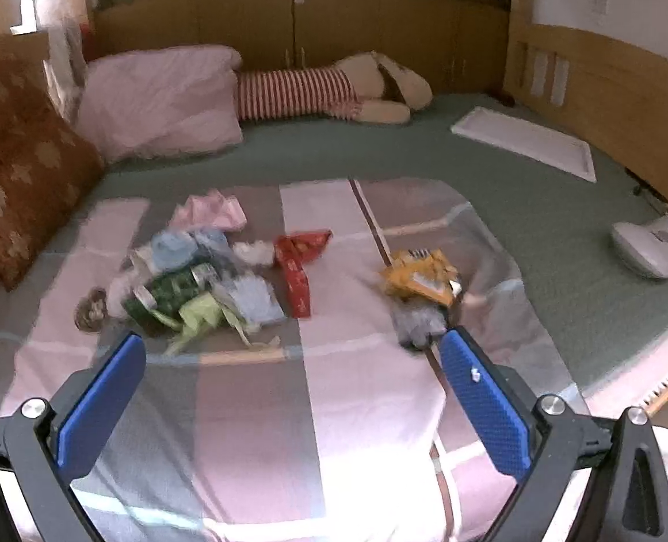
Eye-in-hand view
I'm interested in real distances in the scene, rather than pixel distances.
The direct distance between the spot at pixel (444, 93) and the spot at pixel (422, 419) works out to 149 cm.
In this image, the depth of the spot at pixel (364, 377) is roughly 39 cm.
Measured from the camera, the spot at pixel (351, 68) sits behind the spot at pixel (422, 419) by 71 cm.
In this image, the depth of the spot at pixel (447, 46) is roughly 130 cm.
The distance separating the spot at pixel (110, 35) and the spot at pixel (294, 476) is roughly 155 cm.
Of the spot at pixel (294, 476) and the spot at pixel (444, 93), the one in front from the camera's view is the spot at pixel (294, 476).
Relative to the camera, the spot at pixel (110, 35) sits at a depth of 96 cm.
